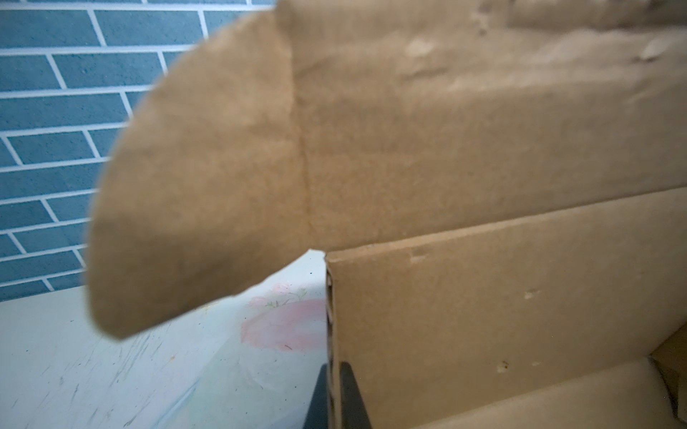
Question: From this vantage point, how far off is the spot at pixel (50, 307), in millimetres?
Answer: 356 mm.

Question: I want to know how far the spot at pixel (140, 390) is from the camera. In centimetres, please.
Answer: 24.4 cm.

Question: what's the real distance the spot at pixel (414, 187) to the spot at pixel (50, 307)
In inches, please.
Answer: 21.2 in.

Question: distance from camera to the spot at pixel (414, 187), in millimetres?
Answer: 73 mm.

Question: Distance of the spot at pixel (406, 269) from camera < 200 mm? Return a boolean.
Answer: True

